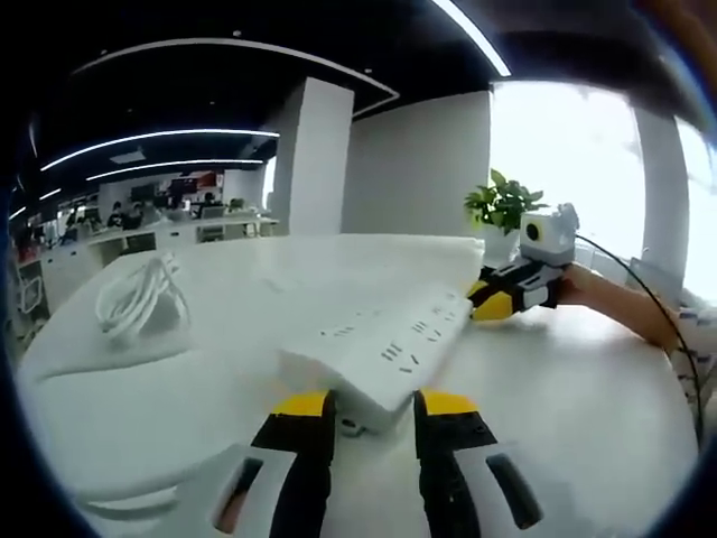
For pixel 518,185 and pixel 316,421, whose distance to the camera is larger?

Pixel 518,185.

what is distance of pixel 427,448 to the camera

6.2 centimeters.

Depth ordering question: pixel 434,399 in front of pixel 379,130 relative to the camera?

Yep.

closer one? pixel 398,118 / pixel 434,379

Pixel 434,379.

